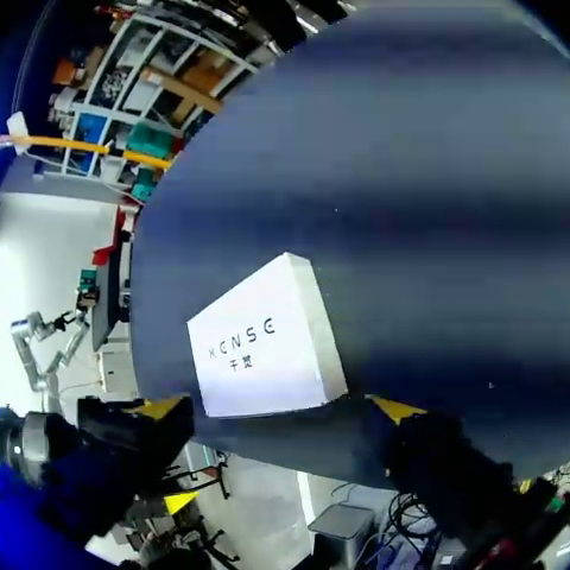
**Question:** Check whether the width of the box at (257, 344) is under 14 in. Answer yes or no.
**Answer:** yes

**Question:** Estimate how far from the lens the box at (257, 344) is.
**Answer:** I'd say 25.8 cm.

